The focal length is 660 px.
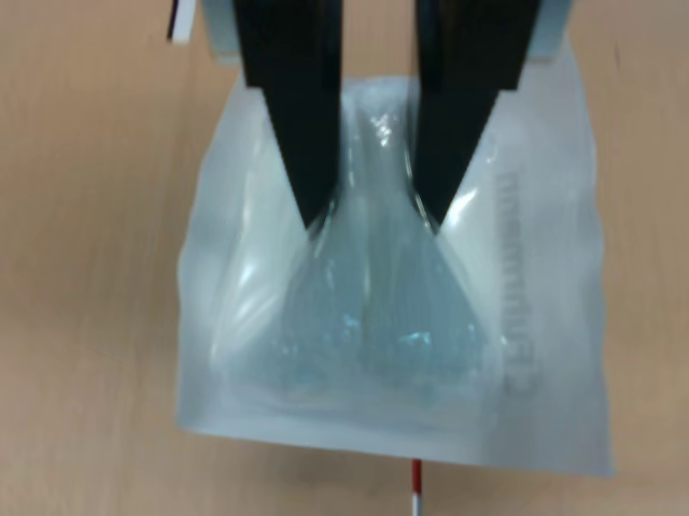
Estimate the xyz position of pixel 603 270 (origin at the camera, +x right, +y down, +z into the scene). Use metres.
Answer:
(0.076, 0.004, 0.199)

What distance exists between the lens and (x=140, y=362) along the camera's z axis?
17.8 centimetres

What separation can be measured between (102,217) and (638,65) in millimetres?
186

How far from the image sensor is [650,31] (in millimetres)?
242

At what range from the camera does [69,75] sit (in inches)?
8.55

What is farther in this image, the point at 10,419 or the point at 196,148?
the point at 196,148

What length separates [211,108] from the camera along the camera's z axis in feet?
0.707

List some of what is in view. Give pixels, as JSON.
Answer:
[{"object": "white packet", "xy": [392, 323]}]

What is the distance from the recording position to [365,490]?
0.167m

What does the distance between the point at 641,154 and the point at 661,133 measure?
0.012 m

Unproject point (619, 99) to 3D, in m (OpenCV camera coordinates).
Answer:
(0.092, -0.053, 0.228)

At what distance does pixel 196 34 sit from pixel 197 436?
0.445 feet

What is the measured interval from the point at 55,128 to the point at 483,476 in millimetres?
162

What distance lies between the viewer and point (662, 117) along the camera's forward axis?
0.225m

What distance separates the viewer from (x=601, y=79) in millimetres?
231

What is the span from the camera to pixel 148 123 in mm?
211
